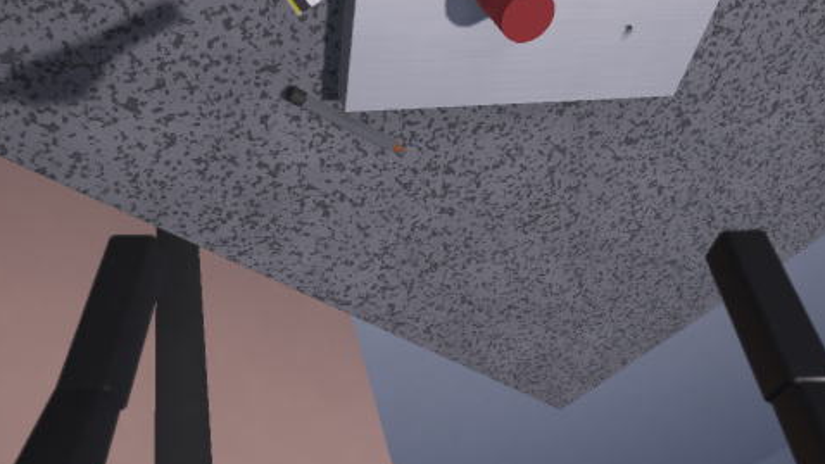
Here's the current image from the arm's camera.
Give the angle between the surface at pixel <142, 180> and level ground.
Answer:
approx. 0°
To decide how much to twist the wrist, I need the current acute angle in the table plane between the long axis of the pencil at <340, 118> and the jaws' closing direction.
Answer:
approx. 40°
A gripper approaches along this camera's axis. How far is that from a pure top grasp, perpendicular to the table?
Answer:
approx. 49°
